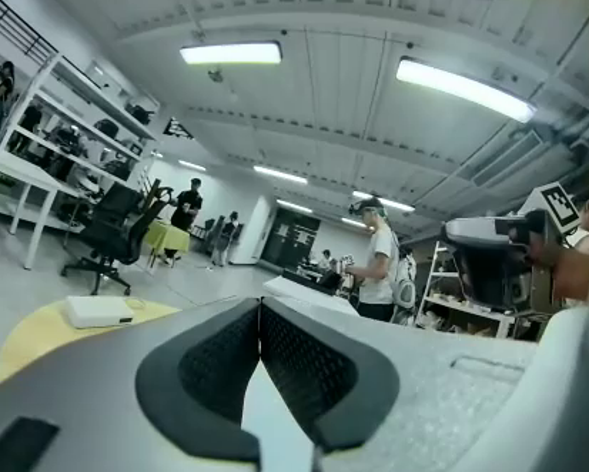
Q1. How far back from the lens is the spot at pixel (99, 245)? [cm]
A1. 145.3 centimetres

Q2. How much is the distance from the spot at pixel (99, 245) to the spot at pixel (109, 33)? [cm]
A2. 303.9 centimetres

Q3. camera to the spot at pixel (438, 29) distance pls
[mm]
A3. 1027 millimetres

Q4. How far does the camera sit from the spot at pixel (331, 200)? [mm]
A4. 5344 millimetres

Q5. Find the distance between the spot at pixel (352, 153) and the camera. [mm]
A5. 3560 millimetres

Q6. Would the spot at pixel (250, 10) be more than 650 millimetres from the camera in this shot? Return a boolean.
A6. true

